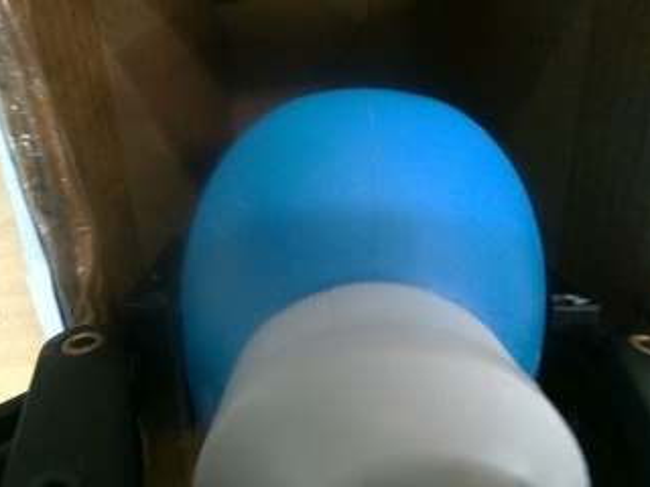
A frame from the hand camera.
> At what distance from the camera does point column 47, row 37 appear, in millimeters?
About 62 mm from the camera.
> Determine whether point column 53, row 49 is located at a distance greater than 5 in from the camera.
Nope.
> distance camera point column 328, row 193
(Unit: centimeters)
The depth is 7.1 cm.
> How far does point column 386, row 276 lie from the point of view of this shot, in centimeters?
Maybe 7.1 cm.
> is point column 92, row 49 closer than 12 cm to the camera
Yep.
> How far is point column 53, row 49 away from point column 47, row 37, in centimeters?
Best guess: 0.2 cm.
